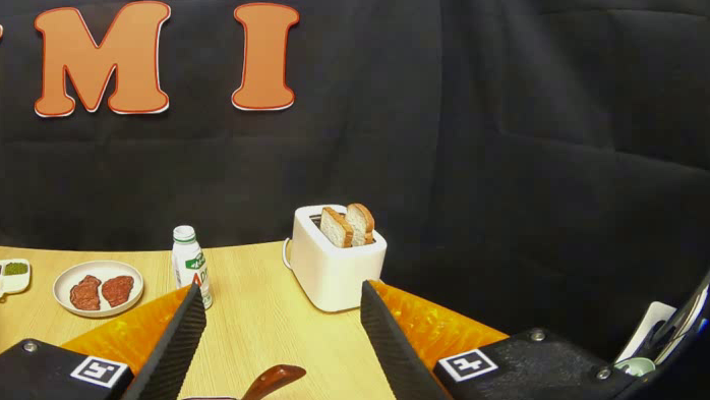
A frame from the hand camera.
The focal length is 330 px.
Measured in 3D, the distance from pixel (117, 245) to the table at pixel (274, 300) is 49.4 cm.
Looking through the camera, pixel (117, 245) is about 70.2 cm away.
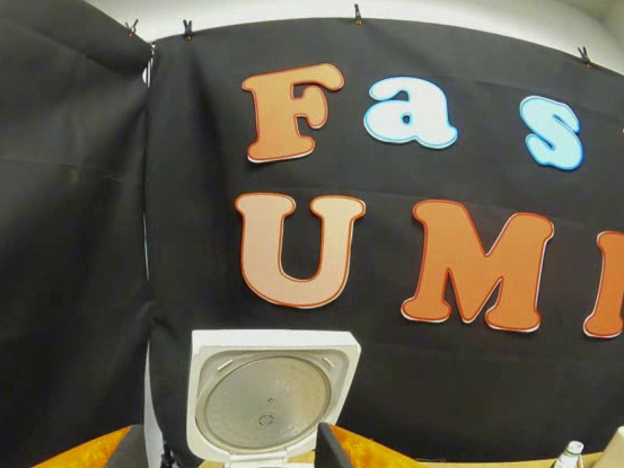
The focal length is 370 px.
Measured in 3D, the distance from pixel (106, 231) to pixel (535, 279) is 106.9 cm.
Looking through the camera, pixel (95, 417) is about 66.8 cm away.
